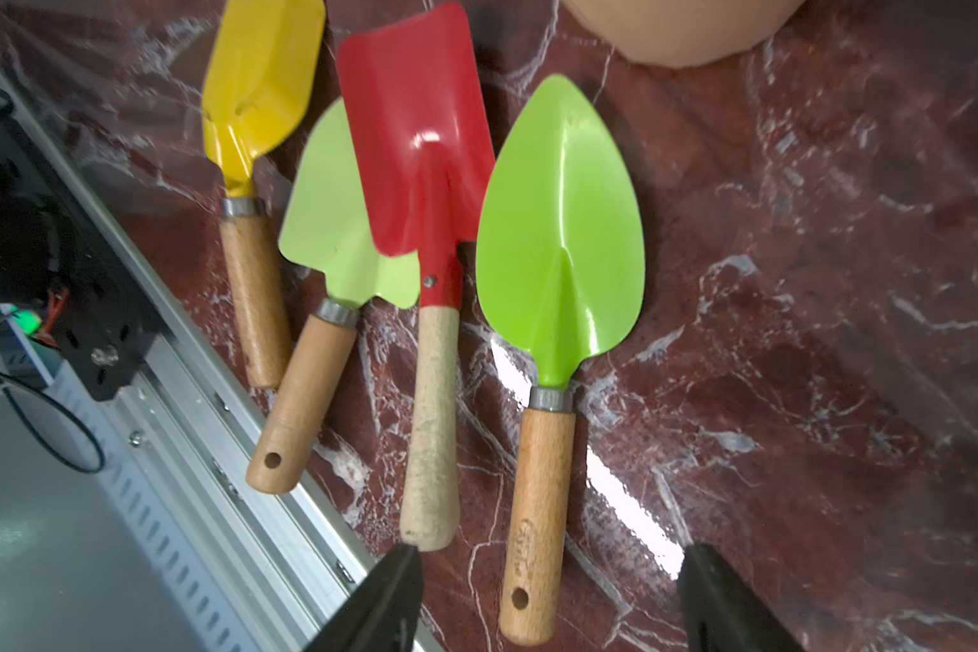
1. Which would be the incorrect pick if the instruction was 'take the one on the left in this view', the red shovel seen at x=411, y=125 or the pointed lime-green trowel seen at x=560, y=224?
the pointed lime-green trowel
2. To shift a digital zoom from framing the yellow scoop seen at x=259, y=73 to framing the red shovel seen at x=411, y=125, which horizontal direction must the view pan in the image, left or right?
right
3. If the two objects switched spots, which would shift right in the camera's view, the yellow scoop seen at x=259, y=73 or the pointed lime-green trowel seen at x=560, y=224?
the yellow scoop
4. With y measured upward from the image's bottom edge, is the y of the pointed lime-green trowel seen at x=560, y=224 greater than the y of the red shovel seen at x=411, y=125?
no
